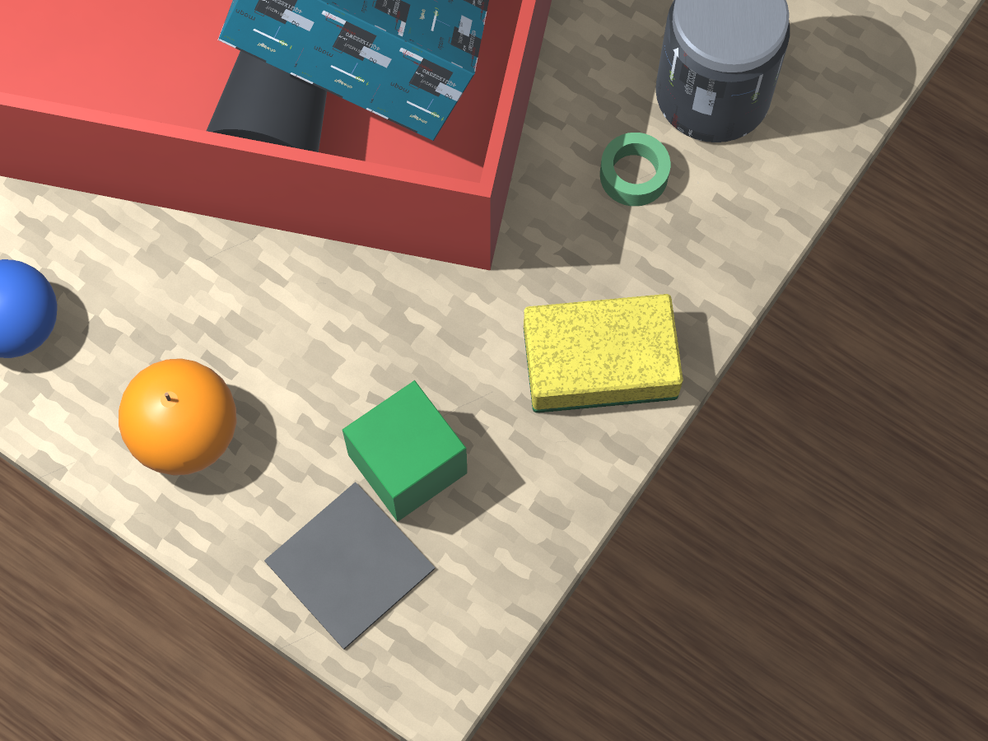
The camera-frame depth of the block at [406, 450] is 4.0 ft.
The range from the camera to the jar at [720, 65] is 4.1 ft.
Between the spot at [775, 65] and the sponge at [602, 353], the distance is 0.7 ft.
